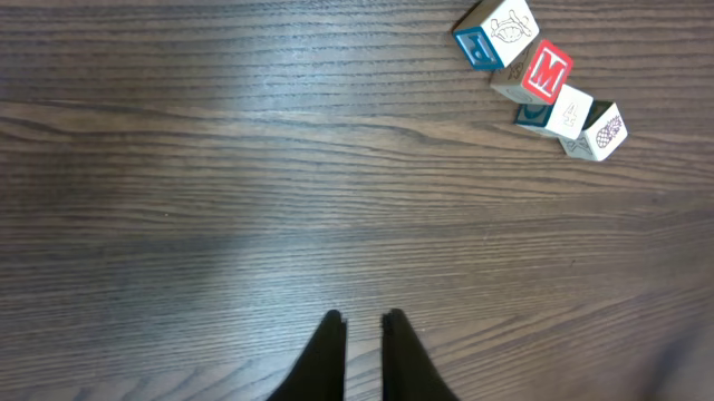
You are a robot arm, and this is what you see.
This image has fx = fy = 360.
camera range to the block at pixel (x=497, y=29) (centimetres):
20.1
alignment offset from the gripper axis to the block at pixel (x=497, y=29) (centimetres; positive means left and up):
[-7.8, 7.0]
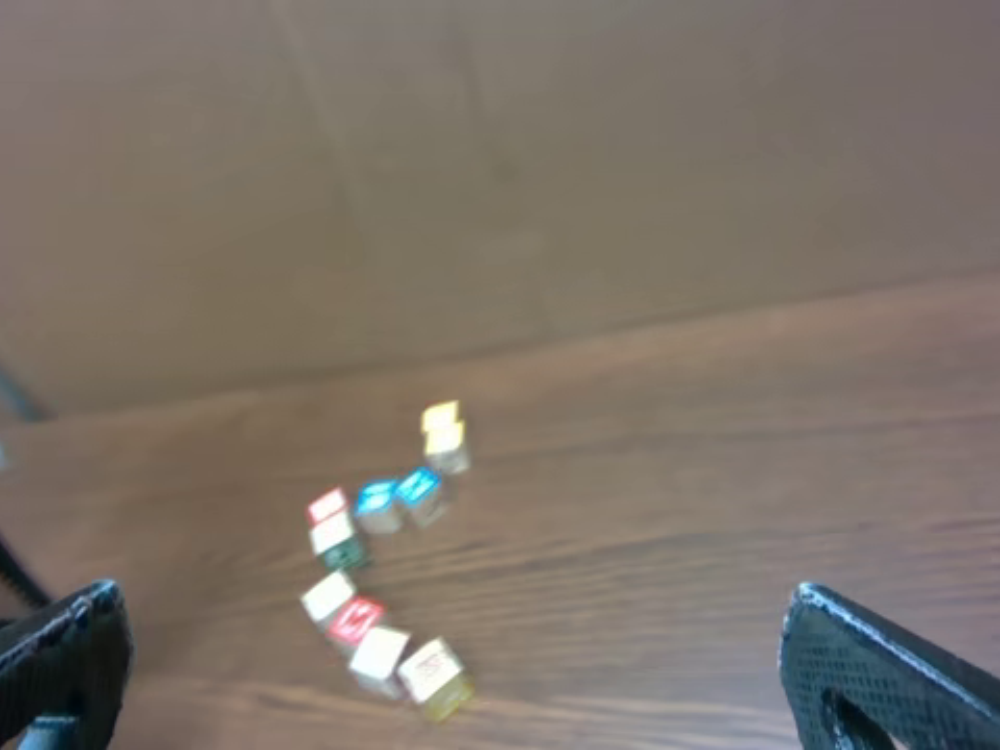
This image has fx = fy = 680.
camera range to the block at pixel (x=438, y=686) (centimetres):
40.9
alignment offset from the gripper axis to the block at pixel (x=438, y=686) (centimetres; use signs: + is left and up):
[1.0, -27.2]
